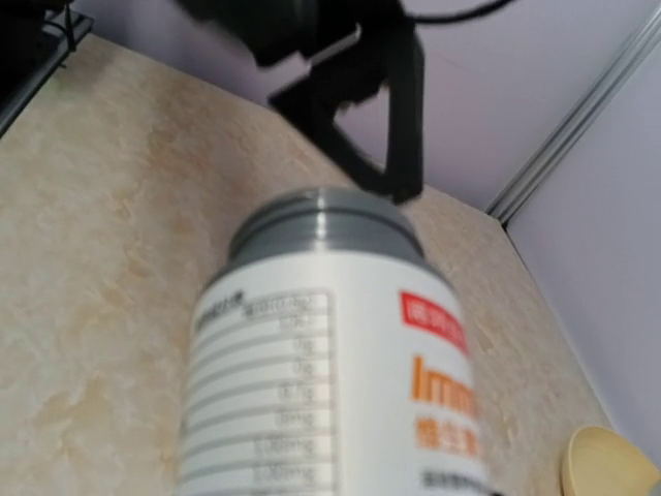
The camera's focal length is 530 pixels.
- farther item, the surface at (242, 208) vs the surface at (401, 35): the surface at (242, 208)
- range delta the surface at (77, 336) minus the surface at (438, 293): 21.9 cm
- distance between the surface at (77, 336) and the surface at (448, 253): 49.3 cm
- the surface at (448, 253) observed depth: 68.2 cm
